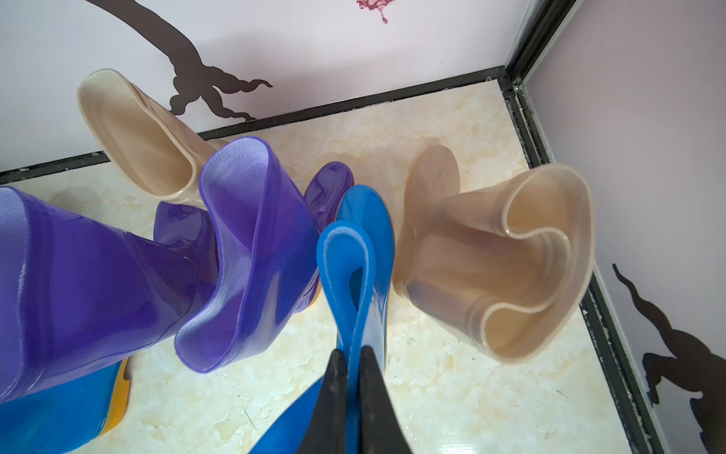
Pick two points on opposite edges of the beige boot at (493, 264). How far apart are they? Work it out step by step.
Actual size ≈ 11.0 cm
Edge pixels: (480, 349), (506, 181)
Size in the image = √((506 − 480)² + (349 − 181)²) = 170 px
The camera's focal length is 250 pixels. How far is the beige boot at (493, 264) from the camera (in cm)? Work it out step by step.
Distance = focal length × actual size / size in the image = 250 × 11.0 / 170 = 16.2 cm
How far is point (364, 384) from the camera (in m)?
0.076
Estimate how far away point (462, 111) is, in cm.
48.7
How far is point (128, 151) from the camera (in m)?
0.232
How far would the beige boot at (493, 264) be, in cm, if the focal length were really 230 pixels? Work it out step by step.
Distance = focal length × actual size / size in the image = 230 × 11.0 / 170 = 14.9 cm
